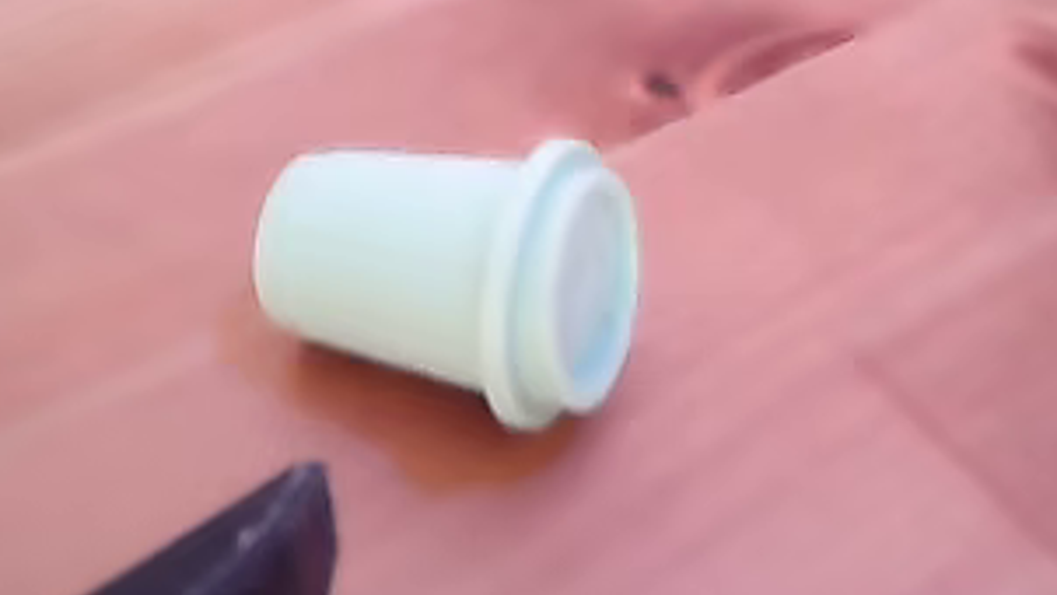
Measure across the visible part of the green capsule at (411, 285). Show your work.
Actual size ≈ 5.0 cm
Opposite edges: (257, 285), (638, 285)
Size in the image = 638 - 257 = 381 px
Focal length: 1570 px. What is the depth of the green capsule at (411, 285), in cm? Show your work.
Depth = focal length × actual size / size in the image = 1570 × 5.0 / 381 = 20.6 cm
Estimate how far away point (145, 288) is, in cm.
22.1
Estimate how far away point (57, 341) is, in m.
0.21
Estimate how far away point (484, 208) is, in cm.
19.6
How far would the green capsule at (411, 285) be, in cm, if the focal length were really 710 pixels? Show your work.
Depth = focal length × actual size / size in the image = 710 × 5.0 / 381 = 9.3 cm
